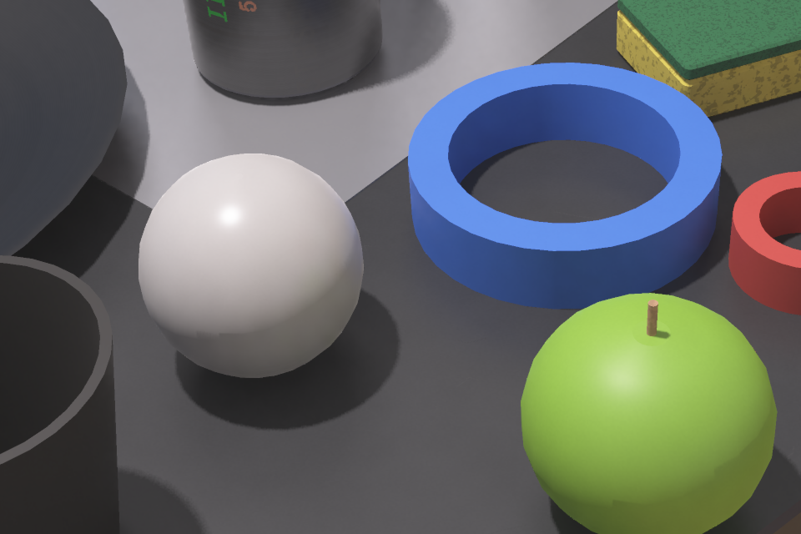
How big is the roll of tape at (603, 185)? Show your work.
Physical span ≈ 9.8 cm
Opposite edges: (410, 185), (718, 185)
Span in pixels = 718 - 410 = 308 px
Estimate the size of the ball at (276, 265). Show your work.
Physical span ≈ 6.5 cm
Opposite edges: (138, 265), (363, 265)
Span in pixels = 363 - 138 = 225 px
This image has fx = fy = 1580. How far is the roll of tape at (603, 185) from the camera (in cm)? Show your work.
Distance from the camera = focal length × physical span / span in pixels = 1580 × 9.8 / 308 = 50.3 cm
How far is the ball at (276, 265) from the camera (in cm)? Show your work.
Distance from the camera = focal length × physical span / span in pixels = 1580 × 6.5 / 225 = 45.6 cm
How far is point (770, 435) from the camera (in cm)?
40.1
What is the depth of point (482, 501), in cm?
43.8
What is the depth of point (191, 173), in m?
0.459
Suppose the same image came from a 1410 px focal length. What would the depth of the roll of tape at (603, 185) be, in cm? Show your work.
Distance from the camera = focal length × physical span / span in pixels = 1410 × 9.8 / 308 = 44.9 cm
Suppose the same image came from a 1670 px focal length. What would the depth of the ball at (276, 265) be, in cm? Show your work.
Distance from the camera = focal length × physical span / span in pixels = 1670 × 6.5 / 225 = 48.2 cm
